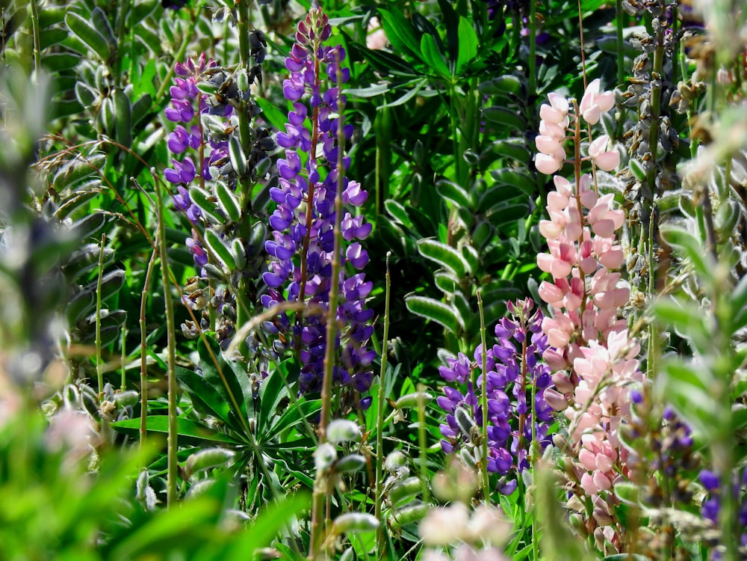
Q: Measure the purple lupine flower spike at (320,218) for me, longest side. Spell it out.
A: thirteen inches
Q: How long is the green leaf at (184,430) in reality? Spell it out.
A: four inches
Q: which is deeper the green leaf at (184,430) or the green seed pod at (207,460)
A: the green leaf
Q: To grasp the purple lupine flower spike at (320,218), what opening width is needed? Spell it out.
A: three inches
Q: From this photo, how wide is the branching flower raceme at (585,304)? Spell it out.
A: two inches
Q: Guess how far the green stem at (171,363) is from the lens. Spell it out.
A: thirty-three inches
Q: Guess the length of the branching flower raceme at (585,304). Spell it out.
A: twelve inches
